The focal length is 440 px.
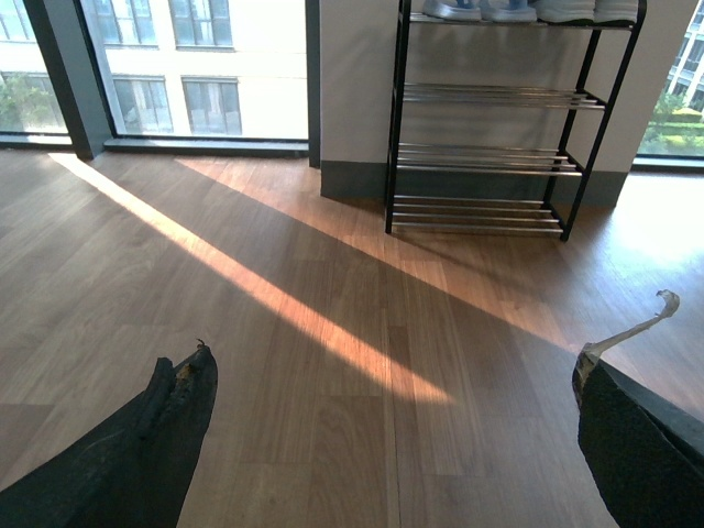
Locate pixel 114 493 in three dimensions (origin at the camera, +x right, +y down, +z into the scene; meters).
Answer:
(-0.035, 0.033, 0.065)

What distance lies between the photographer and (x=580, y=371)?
0.097 metres

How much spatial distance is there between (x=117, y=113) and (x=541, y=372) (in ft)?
5.572

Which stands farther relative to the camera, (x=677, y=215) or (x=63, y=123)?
(x=63, y=123)

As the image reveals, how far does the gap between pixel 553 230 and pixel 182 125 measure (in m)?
1.362

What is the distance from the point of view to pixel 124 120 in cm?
166.4

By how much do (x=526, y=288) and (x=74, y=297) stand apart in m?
0.986

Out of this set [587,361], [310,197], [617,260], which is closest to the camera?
[587,361]

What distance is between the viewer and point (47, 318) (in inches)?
34.78

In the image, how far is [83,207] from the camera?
52.35 inches

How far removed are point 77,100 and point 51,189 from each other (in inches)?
13.03

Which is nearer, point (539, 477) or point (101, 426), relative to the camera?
point (101, 426)

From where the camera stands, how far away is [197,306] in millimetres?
913

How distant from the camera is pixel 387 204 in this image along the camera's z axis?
1.183m

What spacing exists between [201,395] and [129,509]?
0.025m

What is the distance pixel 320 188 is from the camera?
1429 mm

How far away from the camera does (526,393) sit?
727mm

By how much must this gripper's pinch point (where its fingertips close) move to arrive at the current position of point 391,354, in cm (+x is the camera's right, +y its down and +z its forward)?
(6.3, 13.3, 69.6)

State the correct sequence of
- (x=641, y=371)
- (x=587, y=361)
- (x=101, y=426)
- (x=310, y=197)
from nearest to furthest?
1. (x=101, y=426)
2. (x=587, y=361)
3. (x=641, y=371)
4. (x=310, y=197)

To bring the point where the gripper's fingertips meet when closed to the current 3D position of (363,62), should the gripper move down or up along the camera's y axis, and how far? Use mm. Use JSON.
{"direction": "up", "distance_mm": 567}

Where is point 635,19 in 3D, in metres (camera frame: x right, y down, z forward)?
(0.578, -0.510, 0.886)

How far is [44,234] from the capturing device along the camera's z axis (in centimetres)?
118.1

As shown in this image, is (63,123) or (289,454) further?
(63,123)

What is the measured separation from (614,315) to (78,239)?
130.7 centimetres

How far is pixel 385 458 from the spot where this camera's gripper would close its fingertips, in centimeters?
58.8

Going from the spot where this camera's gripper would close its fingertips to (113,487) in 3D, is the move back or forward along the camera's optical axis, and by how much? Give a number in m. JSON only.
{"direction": "back", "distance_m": 0.038}

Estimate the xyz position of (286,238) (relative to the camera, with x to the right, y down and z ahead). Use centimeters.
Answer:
(-17.1, -8.3, 115.9)
